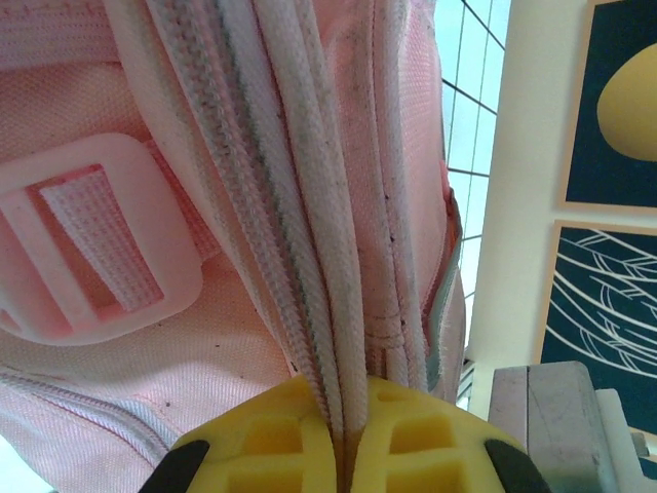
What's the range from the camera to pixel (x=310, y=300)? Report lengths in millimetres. Pixel (x=310, y=300) sits about 70 millimetres away.
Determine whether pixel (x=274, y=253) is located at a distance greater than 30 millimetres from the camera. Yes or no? Yes.
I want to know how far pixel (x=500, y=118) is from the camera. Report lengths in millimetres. Depth: 719 millimetres.
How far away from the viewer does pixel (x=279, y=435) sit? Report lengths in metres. Roughly 0.071 metres.
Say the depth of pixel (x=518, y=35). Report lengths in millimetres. Roughly 694 millimetres from the viewpoint.
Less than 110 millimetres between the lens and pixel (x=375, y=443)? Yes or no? Yes.
